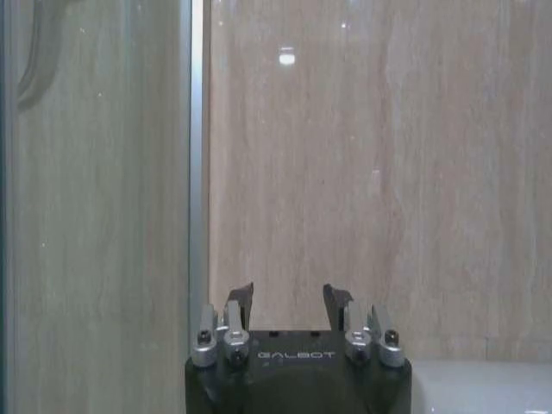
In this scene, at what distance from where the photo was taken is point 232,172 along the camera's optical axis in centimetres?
54.6

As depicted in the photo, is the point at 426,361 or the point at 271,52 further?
the point at 271,52

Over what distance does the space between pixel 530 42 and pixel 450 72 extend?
155 mm

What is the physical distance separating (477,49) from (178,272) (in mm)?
645

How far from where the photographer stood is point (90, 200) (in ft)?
1.75

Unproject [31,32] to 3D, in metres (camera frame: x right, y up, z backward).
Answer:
(-0.479, 0.263, -0.546)

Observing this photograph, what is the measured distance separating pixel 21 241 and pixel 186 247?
0.33 m

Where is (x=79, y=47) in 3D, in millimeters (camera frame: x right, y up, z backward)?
(-378, 237, -534)

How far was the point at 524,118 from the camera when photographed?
0.52 metres

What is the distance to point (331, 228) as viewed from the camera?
533 millimetres

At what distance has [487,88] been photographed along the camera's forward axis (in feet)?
1.71

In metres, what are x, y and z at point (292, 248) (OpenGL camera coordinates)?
(0.030, -0.054, -0.536)

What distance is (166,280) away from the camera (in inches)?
20.39

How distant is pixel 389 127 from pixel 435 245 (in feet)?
0.63

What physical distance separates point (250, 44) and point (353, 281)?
40.2 centimetres

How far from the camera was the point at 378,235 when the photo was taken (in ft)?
1.74

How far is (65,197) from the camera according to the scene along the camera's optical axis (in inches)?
21.08

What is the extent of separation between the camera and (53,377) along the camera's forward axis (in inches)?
20.85

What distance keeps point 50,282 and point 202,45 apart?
0.45 meters
